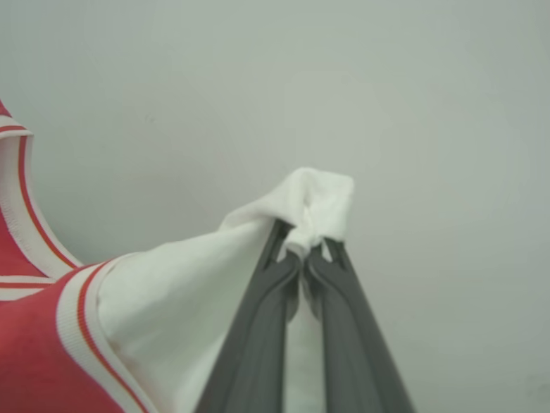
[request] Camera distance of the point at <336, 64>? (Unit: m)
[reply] That's 0.429 m.
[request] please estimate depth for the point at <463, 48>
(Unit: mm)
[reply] I'd say 364 mm.
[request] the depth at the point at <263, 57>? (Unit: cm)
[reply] It's 46.8 cm away.
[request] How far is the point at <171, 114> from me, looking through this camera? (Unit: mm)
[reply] Roughly 563 mm.
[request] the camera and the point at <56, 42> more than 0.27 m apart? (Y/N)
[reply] Y.
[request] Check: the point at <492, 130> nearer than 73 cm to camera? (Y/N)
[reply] Y.
